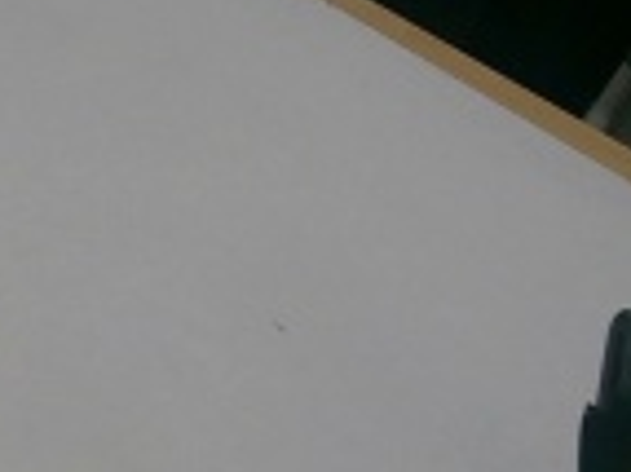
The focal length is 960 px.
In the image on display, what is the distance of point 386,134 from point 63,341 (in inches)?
7.73

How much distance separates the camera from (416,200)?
35.1 centimetres

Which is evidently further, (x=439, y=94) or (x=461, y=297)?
(x=439, y=94)

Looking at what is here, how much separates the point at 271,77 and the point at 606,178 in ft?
0.488

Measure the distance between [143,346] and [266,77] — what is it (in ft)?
0.595

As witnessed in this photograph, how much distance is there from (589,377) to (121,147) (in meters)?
0.156

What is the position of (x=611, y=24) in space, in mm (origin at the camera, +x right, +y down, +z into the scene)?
(486, -356, 1790)

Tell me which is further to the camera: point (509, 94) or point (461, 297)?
point (509, 94)

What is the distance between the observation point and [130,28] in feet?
1.221

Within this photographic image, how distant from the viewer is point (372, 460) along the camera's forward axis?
23.2 cm

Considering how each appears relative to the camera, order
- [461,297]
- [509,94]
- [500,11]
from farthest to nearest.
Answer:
[500,11] → [509,94] → [461,297]

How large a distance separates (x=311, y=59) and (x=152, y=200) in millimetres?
155

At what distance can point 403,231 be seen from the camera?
1.080 feet

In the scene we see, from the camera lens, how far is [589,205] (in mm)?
405

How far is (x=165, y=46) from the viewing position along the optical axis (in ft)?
1.223

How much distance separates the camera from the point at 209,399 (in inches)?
8.88

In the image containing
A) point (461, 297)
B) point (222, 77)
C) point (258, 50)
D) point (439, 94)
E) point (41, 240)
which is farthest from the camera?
point (439, 94)

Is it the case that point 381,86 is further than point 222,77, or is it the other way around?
point 381,86

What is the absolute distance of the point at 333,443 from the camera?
231mm

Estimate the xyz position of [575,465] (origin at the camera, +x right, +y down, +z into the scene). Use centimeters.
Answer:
(6.6, 6.0, 26.5)

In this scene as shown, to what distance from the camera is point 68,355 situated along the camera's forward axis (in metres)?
0.217

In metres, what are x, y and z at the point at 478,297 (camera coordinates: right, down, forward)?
(0.049, 0.020, 0.314)

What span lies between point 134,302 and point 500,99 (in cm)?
31.2
